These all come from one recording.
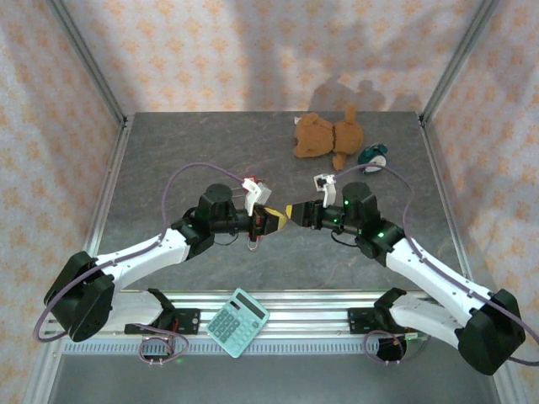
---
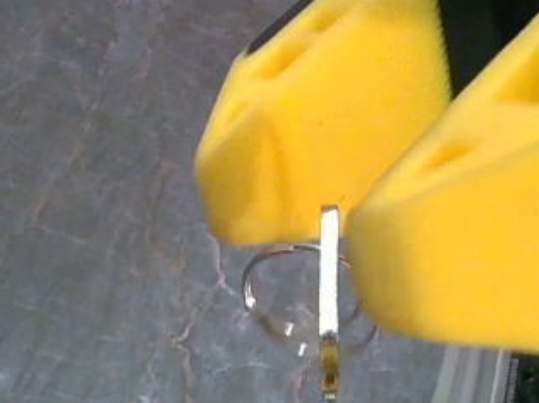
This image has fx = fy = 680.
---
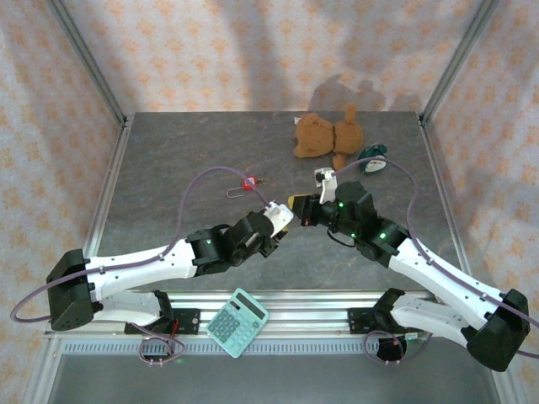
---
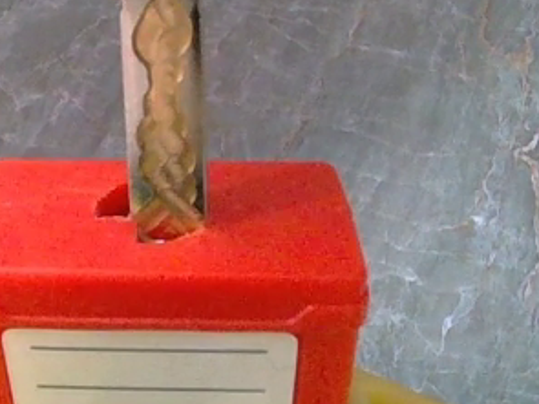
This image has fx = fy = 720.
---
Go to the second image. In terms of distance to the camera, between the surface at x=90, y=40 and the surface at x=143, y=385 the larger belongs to the surface at x=90, y=40.
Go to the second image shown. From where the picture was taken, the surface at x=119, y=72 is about 429 mm away.
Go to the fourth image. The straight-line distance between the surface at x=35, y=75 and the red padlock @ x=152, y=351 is 313 mm.
